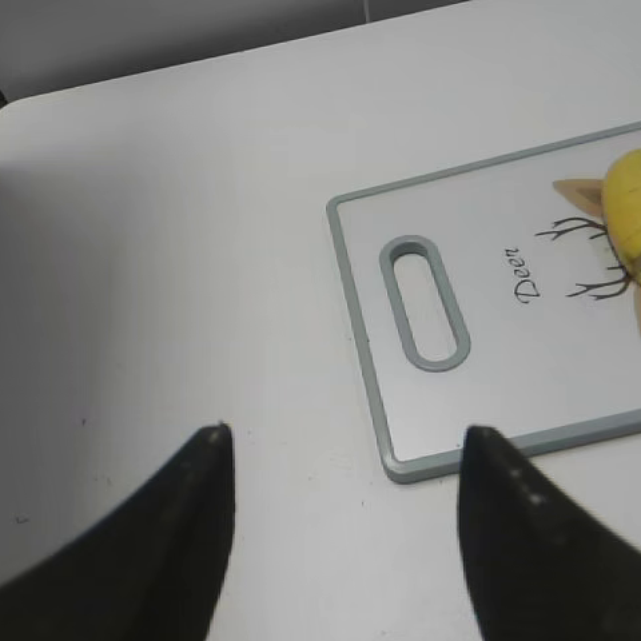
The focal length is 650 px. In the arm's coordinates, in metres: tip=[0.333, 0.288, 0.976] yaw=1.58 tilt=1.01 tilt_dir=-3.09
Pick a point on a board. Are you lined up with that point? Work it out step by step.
Board: at (545, 347)
Where the gripper would land if lowered vertically: below the picture
Offset right in the picture ≈ 0.105 m
Offset up in the picture ≈ 0.160 m
Picture right, in the arm's axes = (cos(yaw), sin(yaw)) = (cos(1.58), sin(1.58)) = (-0.009, 1.000)
Picture up, in the arm's axes = (-sin(yaw), cos(yaw)) = (-1.000, -0.009)
Move = offset right · picture right + offset up · picture up = 0.105 · (-0.009, 1.000) + 0.160 · (-1.000, -0.009) = (-0.161, 0.104) m
Goal = tip + move = (0.333, 0.288) + (-0.161, 0.104) = (0.172, 0.392) m
Distance to move = √((-0.161)² + 0.104²) = 0.192 m
Lined up (within 0.02 m)? 0.192 ≥ 0.02, so no
